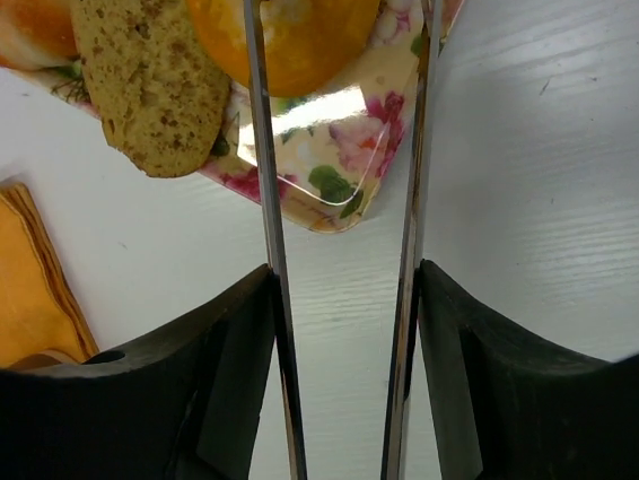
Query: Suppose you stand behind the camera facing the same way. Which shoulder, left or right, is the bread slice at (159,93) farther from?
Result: right
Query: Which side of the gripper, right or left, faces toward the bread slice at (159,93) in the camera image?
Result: left
